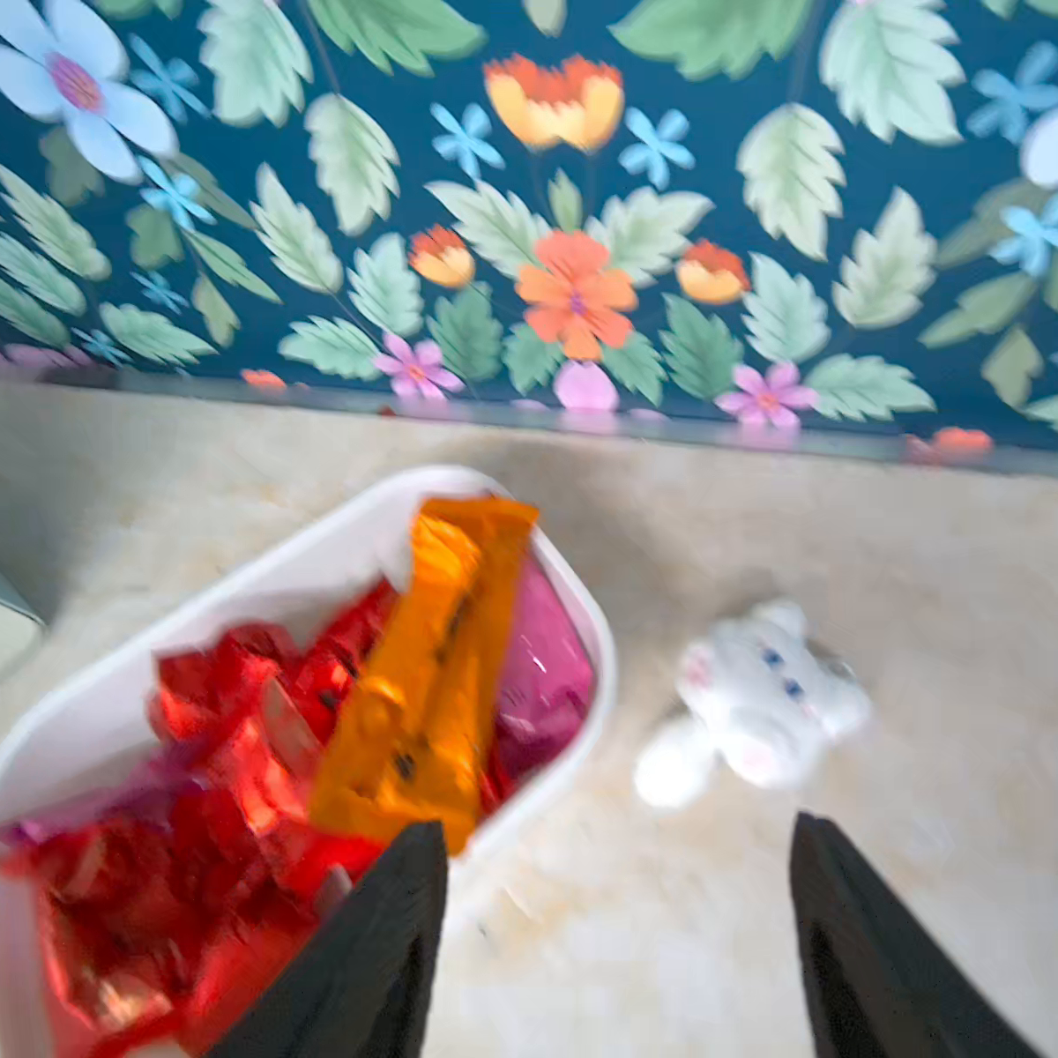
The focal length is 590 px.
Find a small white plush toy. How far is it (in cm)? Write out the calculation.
Pixel: (761, 707)
Endpoints: (642, 798), (820, 652)
Span in the image = √((820 - 642)² + (798 - 652)²) = 230 px
Physical span ≈ 10.6 cm
Distance = focal length · physical span / span in the image = 590 · 10.6 / 230 = 27.2 cm
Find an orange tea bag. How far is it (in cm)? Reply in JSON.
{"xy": [435, 676], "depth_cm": 22.7}
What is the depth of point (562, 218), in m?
0.316
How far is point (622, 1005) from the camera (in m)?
0.244
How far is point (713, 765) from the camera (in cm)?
28.7
